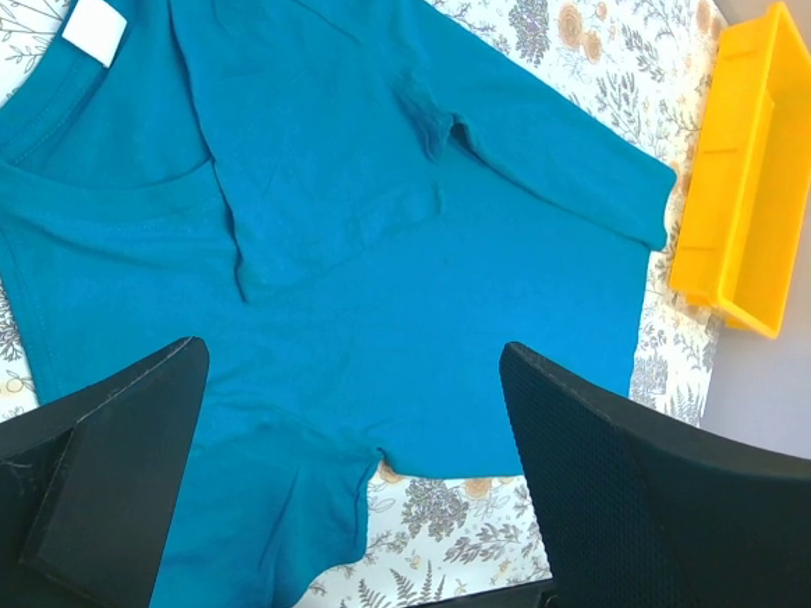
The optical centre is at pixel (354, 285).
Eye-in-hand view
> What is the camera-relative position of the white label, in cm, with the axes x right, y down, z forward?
(-12.3, -12.1, 25.5)
